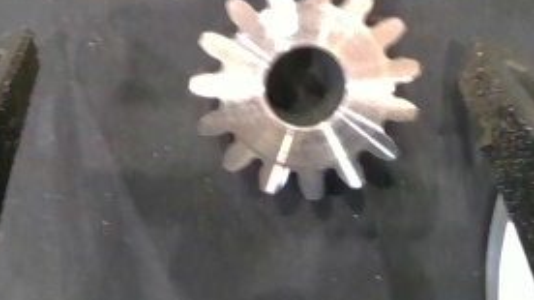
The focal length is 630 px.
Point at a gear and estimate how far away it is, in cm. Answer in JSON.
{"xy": [302, 84], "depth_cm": 13.5}
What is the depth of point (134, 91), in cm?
14.4
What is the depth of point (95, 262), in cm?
14.9
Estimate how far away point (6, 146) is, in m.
0.106
